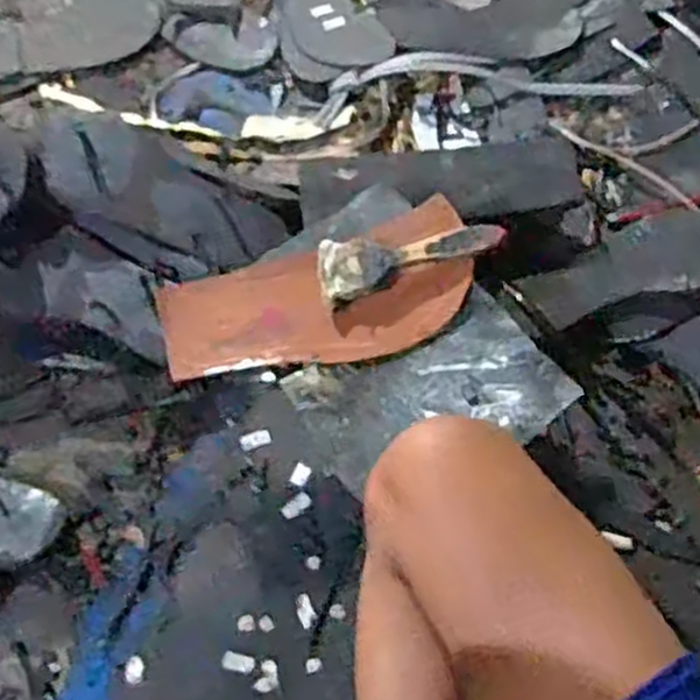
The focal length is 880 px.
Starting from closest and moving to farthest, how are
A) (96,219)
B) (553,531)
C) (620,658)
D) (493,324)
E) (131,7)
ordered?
(620,658), (553,531), (493,324), (96,219), (131,7)

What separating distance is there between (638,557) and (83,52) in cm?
79.7

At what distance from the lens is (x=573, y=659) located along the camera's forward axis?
1.557 ft

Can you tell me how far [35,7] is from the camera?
3.523ft

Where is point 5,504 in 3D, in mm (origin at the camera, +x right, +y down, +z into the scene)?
(-280, 131, 767)

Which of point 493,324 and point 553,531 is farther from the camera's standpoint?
point 493,324

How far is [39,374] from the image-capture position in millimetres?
820

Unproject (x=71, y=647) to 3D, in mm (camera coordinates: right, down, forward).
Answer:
(-216, 237, 719)

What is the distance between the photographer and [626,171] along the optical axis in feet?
2.81

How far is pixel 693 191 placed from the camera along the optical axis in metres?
0.83

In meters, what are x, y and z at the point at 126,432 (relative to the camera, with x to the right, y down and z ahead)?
(-0.190, 0.074, 0.798)

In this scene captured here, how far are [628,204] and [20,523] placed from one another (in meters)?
0.62

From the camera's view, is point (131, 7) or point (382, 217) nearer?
point (382, 217)

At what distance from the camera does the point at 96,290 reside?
2.692 ft

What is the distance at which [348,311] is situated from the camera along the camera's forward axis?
0.70 meters

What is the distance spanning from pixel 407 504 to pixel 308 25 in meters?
0.66

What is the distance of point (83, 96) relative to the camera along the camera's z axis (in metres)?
1.01

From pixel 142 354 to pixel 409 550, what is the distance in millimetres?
365

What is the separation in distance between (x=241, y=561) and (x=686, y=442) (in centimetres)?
38.0

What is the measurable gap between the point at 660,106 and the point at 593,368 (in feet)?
1.05

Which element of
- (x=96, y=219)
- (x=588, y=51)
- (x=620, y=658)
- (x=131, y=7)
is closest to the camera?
(x=620, y=658)

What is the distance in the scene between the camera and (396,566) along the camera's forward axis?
1.781 feet
